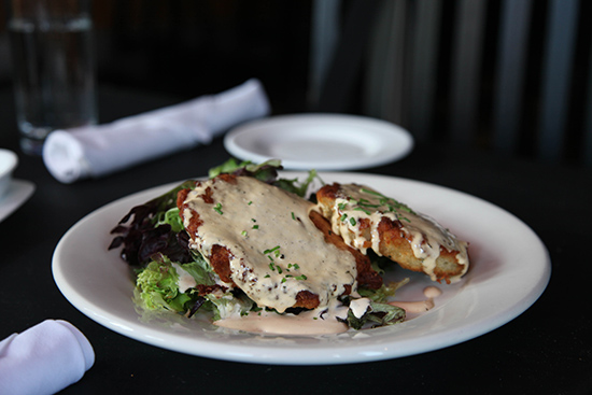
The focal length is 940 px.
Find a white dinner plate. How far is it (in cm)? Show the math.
Position in the image: (436, 327)
Edge pixels: (66, 297), (548, 276)
Apparent size = √((548 − 66)² + (297 − 276)²) = 482 px
Real size ≈ 24.5 cm
Depth = focal length × real size / apparent size = 940 × 24.5 / 482 = 47.8 cm
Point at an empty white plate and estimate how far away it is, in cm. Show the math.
Position in the image: (319, 142)
Edge pixels: (224, 140), (411, 142)
Apparent size = √((411 − 224)² + (142 − 140)²) = 187 px
Real size ≈ 17.1 cm
Depth = focal length × real size / apparent size = 940 × 17.1 / 187 = 86.0 cm
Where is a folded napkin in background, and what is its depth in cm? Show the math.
Position in the image: (151, 132)
Edge pixels: (45, 165), (267, 100)
Apparent size = √((267 − 45)² + (165 − 100)²) = 231 px
Real size ≈ 19.8 cm
Depth = focal length × real size / apparent size = 940 × 19.8 / 231 = 80.6 cm
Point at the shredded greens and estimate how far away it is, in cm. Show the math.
Position in the image: (178, 261)
Edge pixels: (113, 239), (402, 284)
Apparent size = √((402 − 113)² + (284 − 239)²) = 292 px
Real size ≈ 16.2 cm
Depth = focal length × real size / apparent size = 940 × 16.2 / 292 = 52.2 cm
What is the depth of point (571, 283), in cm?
55.5
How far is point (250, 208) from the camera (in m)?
0.53
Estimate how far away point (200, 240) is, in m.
0.49
